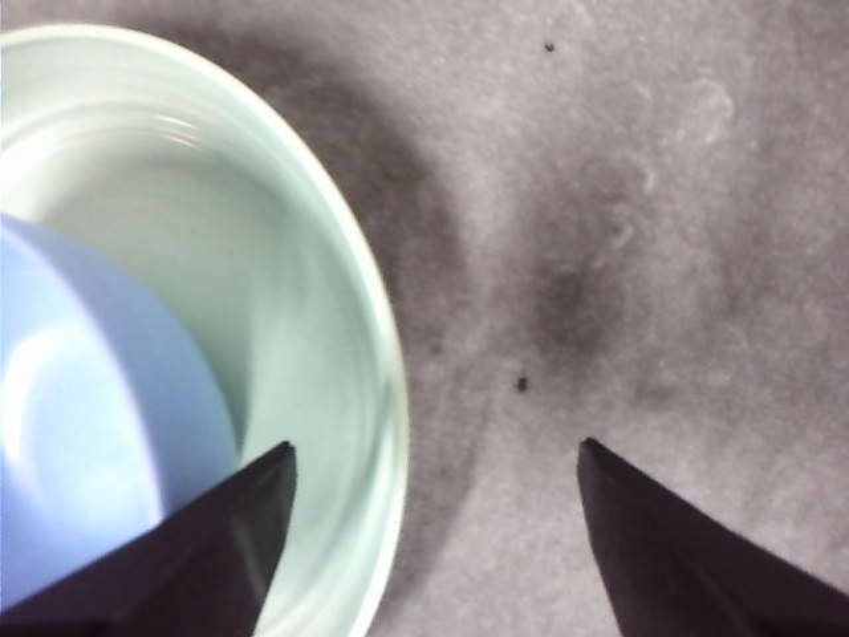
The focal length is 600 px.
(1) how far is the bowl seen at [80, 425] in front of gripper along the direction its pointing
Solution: 2.0 inches ahead.
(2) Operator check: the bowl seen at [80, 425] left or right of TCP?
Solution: Left!
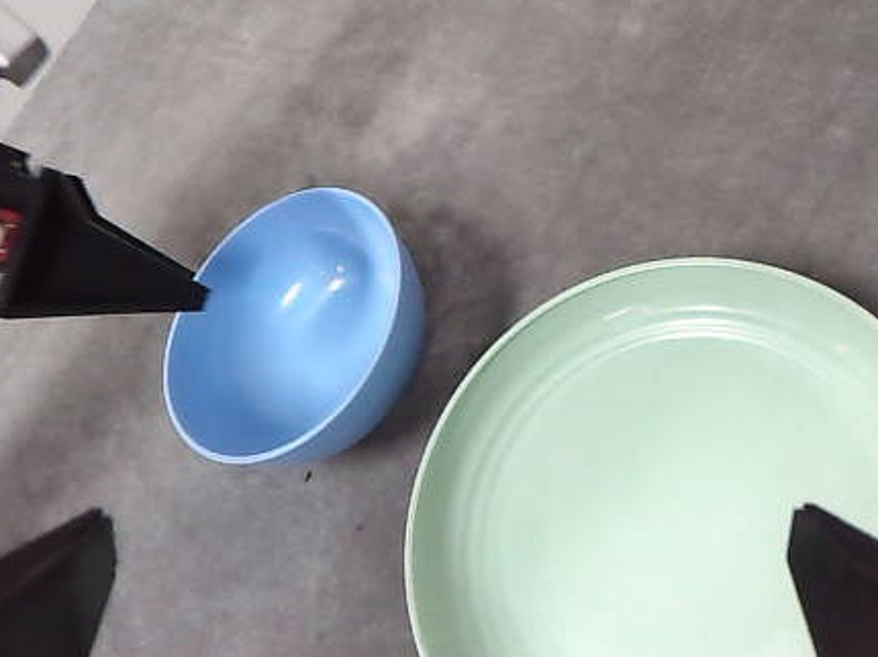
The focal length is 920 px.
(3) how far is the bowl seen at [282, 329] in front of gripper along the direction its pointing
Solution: 13.2 inches ahead.
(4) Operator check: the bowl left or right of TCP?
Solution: Left!
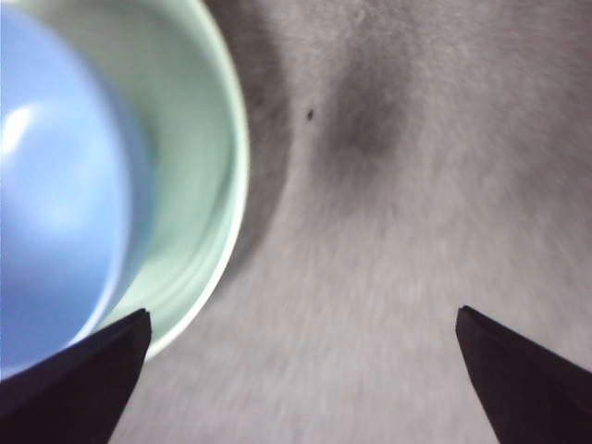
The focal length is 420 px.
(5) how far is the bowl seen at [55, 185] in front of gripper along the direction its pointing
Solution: 3.8 inches ahead.
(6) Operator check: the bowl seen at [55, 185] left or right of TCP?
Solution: Left!
